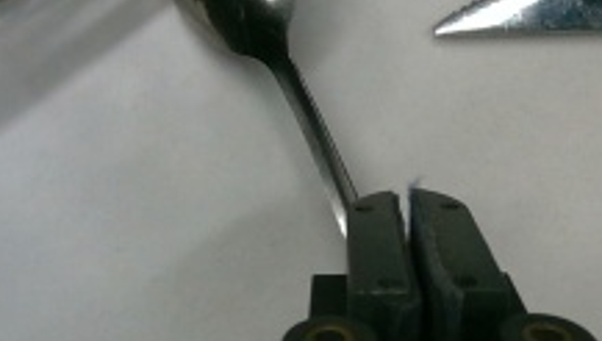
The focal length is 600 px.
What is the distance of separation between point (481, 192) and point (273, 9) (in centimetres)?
5.7

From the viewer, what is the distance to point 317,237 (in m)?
0.123

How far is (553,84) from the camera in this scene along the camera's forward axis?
0.419 ft

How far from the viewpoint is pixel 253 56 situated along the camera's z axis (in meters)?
0.130

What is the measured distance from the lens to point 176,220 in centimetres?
12.6

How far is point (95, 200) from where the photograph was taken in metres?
0.128

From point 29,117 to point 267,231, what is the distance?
57mm

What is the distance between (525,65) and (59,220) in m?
0.104

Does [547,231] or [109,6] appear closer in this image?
[547,231]

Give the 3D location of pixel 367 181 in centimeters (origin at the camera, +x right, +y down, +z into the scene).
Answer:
(1.4, 0.2, 12.5)

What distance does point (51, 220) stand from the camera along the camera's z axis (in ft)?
0.420

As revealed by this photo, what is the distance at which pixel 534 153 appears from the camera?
0.407 ft

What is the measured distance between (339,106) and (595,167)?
5.6cm

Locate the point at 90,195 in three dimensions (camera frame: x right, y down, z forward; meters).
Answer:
(-0.043, 0.005, 0.129)

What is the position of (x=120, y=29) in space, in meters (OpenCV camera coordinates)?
(-0.039, -0.031, 0.138)

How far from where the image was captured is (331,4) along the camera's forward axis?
0.137m

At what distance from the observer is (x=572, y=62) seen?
0.129 meters

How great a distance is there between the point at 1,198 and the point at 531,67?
11.6 centimetres

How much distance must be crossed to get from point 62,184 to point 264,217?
1.70 inches
